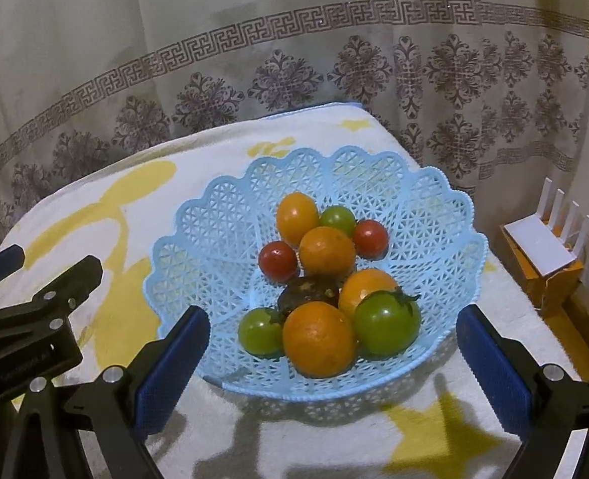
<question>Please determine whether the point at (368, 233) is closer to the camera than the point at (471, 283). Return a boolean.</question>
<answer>false</answer>
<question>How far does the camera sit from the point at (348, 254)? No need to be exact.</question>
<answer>0.20 metres</answer>
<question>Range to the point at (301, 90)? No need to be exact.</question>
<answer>0.55 metres</answer>
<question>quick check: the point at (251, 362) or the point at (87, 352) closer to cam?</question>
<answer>the point at (251, 362)</answer>
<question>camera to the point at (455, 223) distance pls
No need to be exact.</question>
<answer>0.18 metres</answer>
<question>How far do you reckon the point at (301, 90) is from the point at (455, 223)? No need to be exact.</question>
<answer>0.47 metres</answer>
